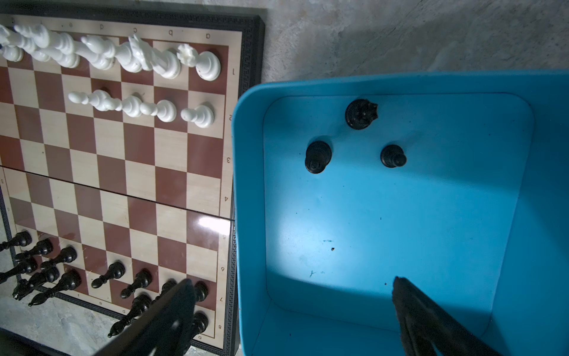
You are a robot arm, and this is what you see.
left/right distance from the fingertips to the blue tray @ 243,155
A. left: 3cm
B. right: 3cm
A
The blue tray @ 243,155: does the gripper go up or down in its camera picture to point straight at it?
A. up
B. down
A
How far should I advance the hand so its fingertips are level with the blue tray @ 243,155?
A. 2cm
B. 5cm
B
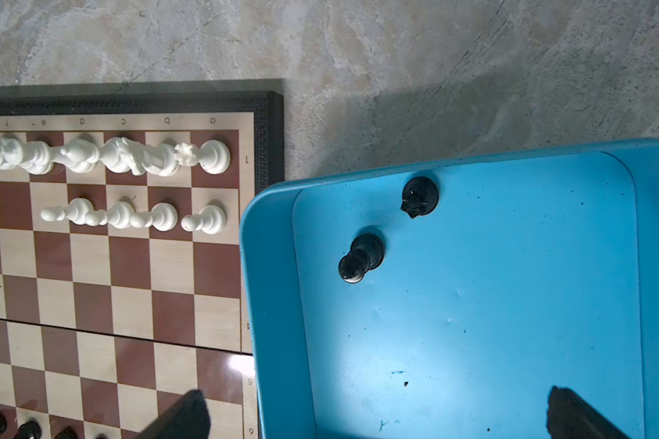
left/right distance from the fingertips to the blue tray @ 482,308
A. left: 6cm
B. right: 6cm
B
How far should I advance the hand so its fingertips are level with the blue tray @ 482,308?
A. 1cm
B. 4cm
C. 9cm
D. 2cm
C
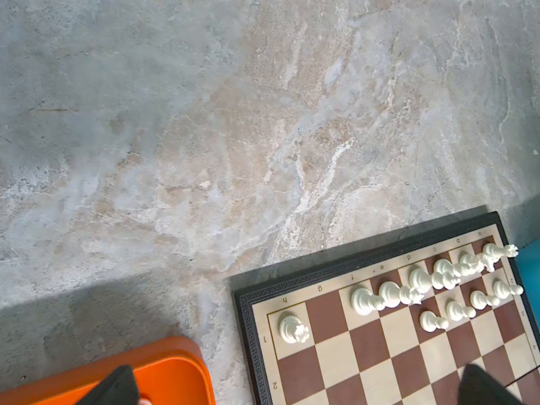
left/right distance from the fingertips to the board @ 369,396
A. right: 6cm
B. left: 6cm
A
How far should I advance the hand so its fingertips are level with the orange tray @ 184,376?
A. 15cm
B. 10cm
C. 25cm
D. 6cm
B
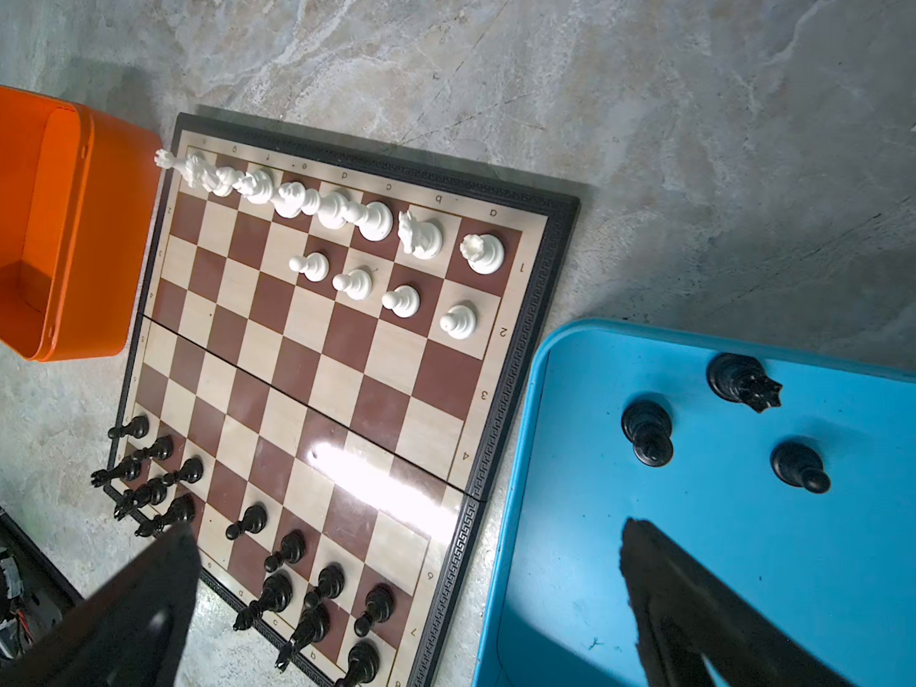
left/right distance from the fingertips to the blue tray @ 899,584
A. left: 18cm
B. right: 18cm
B
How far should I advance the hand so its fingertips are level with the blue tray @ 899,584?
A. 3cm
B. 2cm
A
